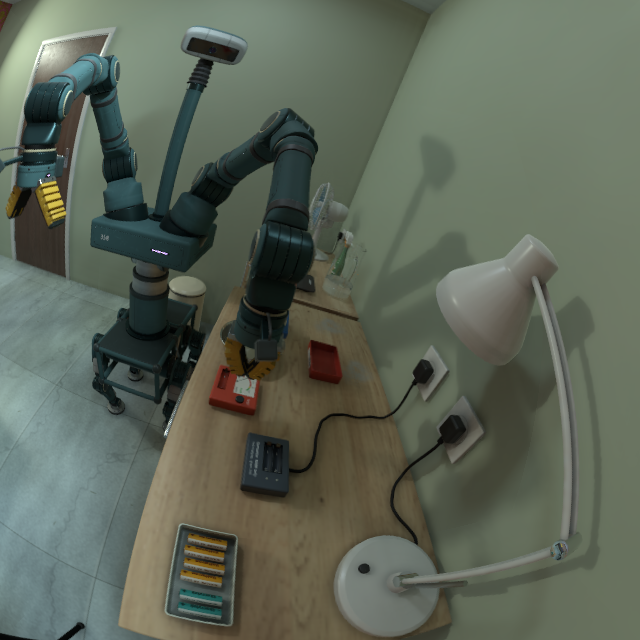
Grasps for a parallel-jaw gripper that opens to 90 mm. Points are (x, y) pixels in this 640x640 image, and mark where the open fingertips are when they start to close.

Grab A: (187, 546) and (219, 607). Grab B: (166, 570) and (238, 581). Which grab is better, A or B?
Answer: B

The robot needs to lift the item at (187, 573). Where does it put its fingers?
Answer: [[166, 567], [239, 582]]

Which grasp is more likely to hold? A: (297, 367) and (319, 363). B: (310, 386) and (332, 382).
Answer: A

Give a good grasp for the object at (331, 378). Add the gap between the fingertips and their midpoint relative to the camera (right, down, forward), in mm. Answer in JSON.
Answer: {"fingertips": [[298, 370], [318, 366]], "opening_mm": 60, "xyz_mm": [-26, 114, 656]}

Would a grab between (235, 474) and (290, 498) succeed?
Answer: Yes

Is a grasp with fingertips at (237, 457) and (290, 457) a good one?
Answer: Yes

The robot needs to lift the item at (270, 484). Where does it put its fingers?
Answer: [[236, 461], [292, 471]]

